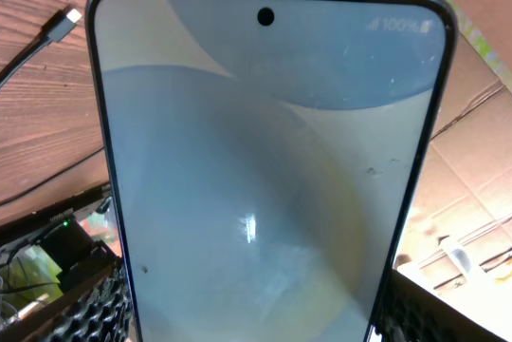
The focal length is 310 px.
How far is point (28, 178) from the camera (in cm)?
37.5
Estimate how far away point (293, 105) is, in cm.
6.7
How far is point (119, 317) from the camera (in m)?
0.085
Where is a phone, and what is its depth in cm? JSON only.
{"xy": [269, 96], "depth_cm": 6.6}
